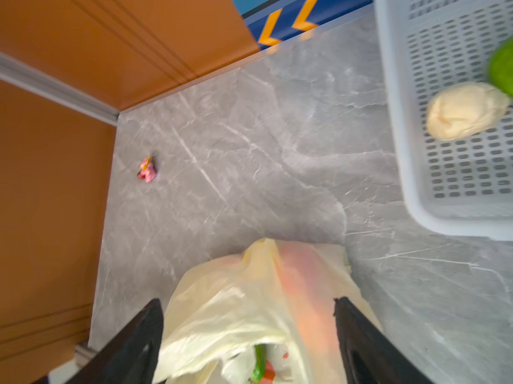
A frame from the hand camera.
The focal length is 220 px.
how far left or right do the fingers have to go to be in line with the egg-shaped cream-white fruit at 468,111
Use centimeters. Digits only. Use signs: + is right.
+25.8
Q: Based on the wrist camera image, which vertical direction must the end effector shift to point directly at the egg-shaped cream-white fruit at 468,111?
up
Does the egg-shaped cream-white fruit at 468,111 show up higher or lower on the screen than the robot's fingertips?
higher
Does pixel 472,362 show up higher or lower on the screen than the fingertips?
lower
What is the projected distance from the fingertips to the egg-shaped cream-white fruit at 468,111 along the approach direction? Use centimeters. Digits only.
19.6
